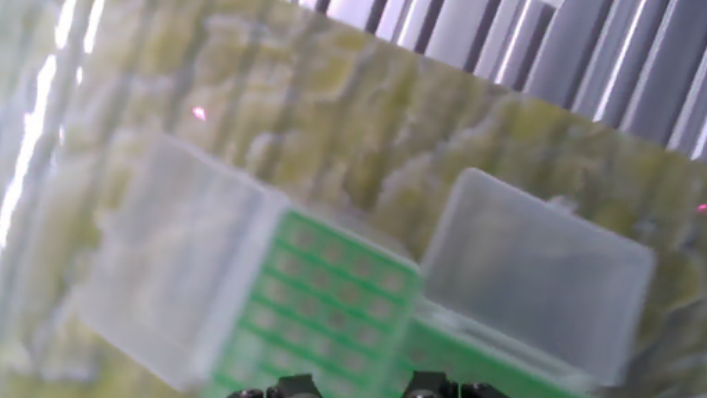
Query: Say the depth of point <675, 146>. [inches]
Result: about 18.4 inches
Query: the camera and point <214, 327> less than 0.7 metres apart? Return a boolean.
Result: true
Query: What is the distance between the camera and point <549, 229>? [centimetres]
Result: about 46.7 centimetres
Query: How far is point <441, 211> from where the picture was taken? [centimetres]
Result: about 47.3 centimetres
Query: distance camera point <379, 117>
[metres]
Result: about 0.470 metres
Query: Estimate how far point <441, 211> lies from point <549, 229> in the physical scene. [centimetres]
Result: about 8.2 centimetres
